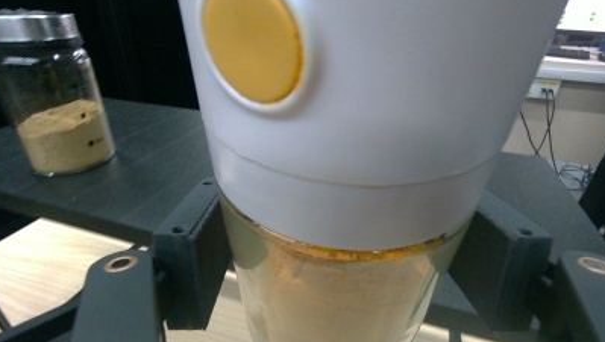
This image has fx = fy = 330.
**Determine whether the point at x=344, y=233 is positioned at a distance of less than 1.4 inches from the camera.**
no

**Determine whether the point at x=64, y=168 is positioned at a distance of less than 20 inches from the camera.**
yes

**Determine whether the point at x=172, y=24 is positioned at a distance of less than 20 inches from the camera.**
no

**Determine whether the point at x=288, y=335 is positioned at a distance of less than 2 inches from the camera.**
no

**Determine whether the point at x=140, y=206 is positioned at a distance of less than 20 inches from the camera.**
yes

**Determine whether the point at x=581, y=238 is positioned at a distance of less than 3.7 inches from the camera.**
no

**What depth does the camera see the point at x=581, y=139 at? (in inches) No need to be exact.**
around 53 inches

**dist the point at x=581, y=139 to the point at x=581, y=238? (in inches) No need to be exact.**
around 59 inches

